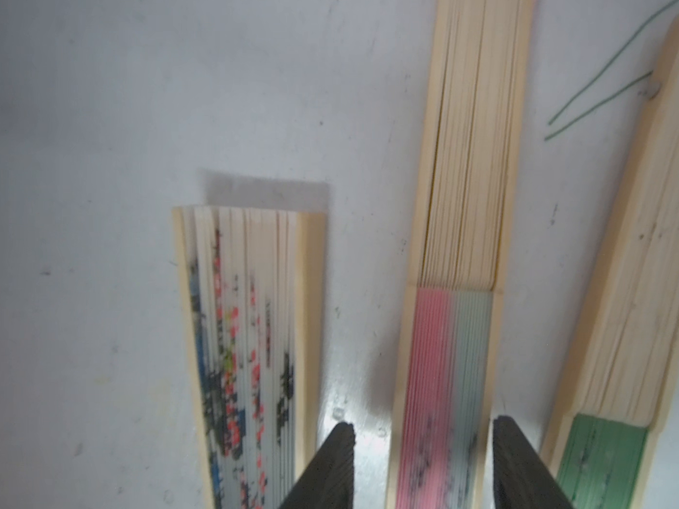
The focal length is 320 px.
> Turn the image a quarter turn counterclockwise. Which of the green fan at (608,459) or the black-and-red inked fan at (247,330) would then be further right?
the green fan
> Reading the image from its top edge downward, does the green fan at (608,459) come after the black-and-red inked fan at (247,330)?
yes
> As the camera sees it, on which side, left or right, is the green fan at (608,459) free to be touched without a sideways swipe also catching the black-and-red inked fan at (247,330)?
right
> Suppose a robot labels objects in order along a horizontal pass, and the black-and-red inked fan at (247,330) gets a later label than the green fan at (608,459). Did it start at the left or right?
right
